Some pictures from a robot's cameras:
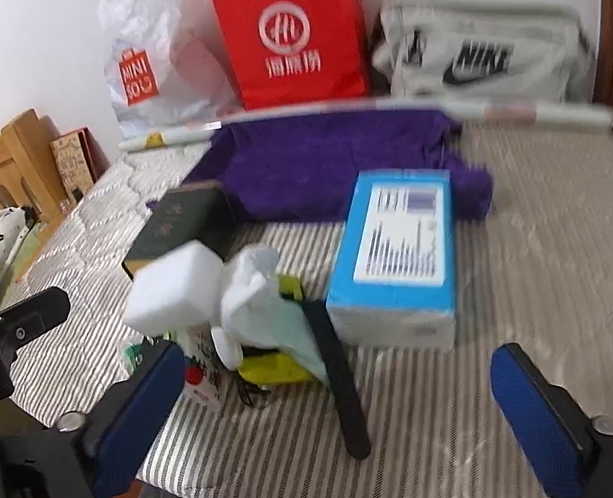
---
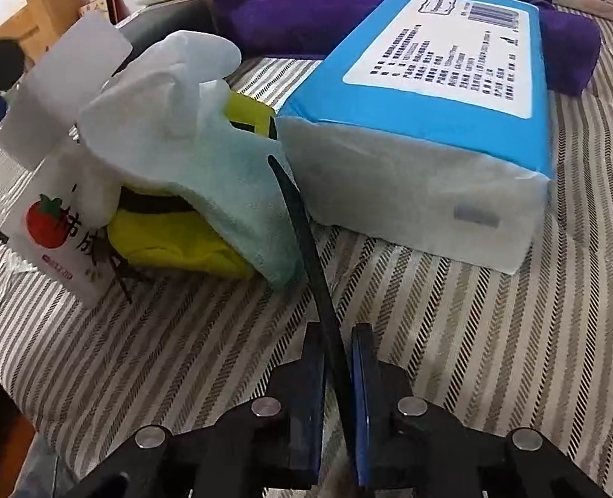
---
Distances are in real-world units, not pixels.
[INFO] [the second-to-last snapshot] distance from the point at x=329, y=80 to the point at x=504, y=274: 44.0 cm
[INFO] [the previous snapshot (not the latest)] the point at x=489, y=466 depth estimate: 19.7 cm
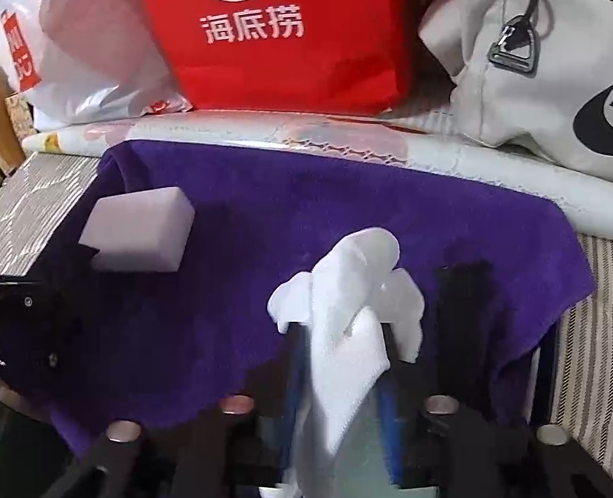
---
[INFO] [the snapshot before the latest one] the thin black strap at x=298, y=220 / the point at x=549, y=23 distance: 19.5 cm
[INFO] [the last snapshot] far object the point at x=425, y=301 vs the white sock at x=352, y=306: the point at x=425, y=301
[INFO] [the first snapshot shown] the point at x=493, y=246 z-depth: 33.1 cm
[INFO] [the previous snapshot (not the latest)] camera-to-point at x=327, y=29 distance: 23.0 cm
